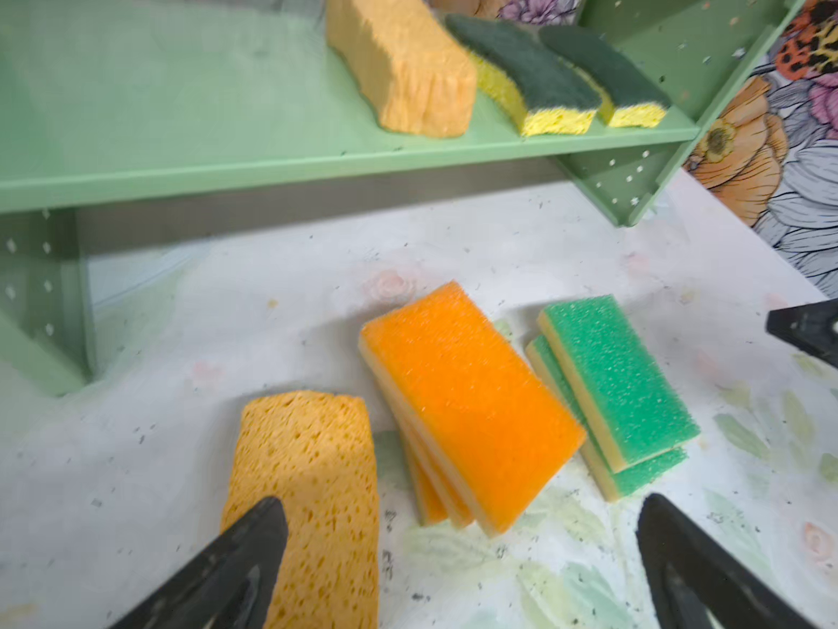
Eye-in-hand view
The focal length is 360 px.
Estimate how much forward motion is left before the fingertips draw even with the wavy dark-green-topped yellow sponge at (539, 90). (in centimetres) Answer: 19.2
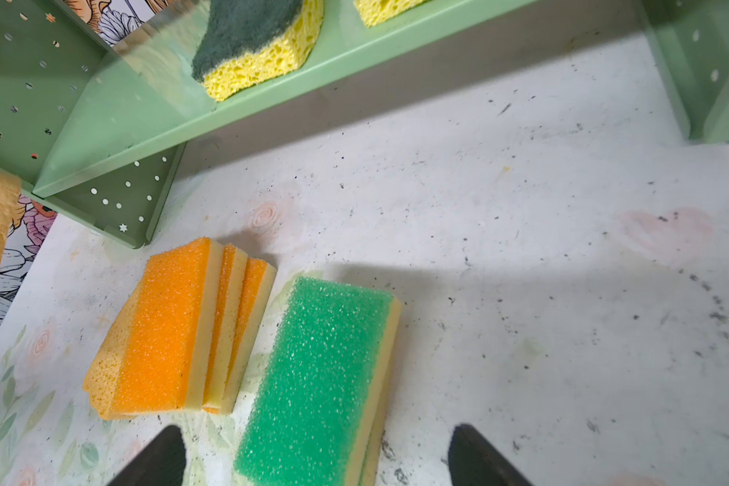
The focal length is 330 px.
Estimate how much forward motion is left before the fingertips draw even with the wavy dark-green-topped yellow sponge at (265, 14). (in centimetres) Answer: 12.8
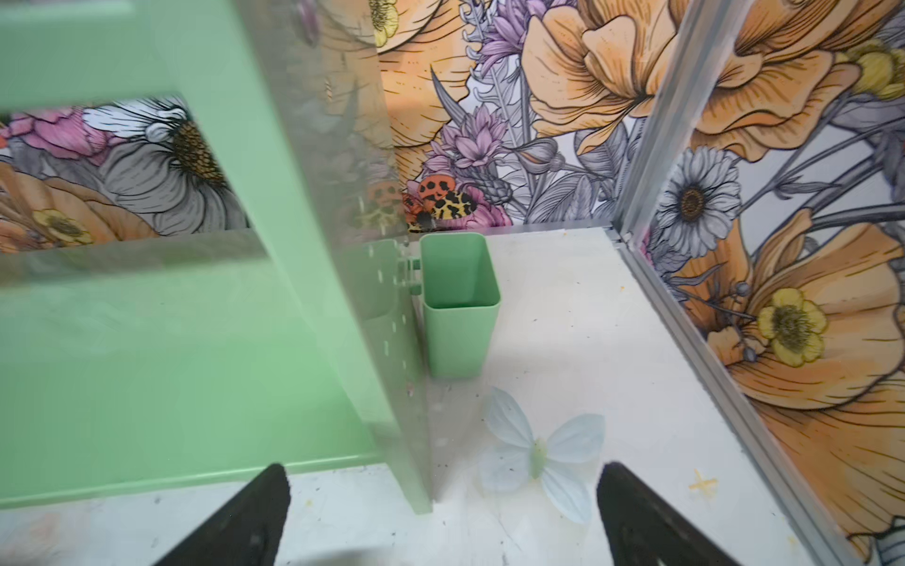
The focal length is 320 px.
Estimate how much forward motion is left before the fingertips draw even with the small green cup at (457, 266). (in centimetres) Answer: 23.2
